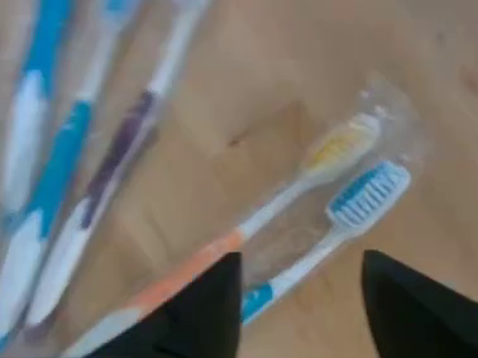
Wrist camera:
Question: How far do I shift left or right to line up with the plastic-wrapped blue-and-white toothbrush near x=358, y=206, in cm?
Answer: right 2.0 cm

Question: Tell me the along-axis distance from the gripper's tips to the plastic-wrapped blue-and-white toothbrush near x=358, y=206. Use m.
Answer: roughly 0.037 m

